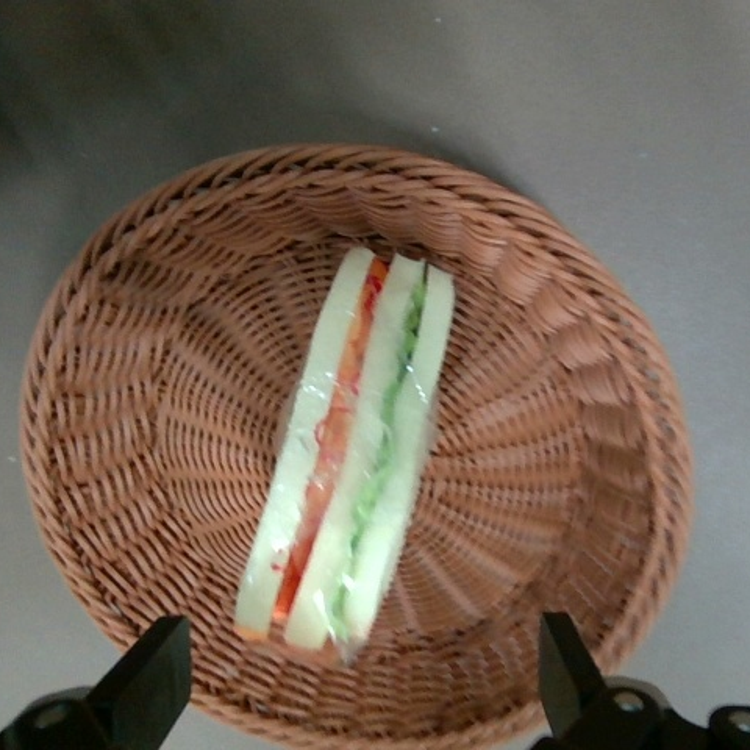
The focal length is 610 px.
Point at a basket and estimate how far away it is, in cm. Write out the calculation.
Location: (172, 335)
Edges: (22, 447), (688, 447)
Span in the image = 688 - 22 = 666 px
Physical span: about 28.7 cm
Distance from the camera = focal length * physical span / span in the image = 610 * 28.7 / 666 = 26.3 cm
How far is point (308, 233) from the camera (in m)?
0.266
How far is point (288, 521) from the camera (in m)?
0.201
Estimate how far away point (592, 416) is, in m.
0.277
